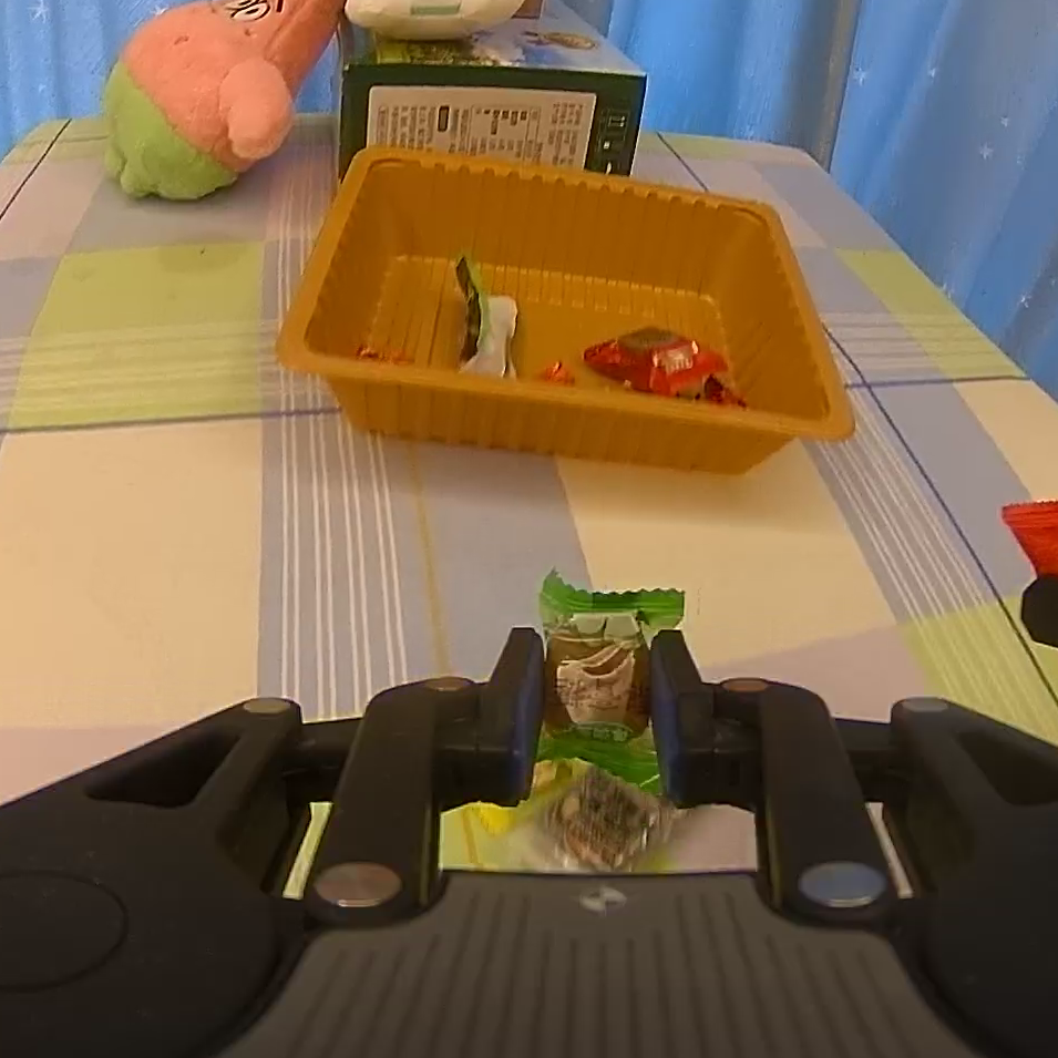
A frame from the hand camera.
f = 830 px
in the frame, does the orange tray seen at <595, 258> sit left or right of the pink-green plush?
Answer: right
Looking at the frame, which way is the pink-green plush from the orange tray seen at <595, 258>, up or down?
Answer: up
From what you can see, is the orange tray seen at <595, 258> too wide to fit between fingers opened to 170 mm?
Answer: yep
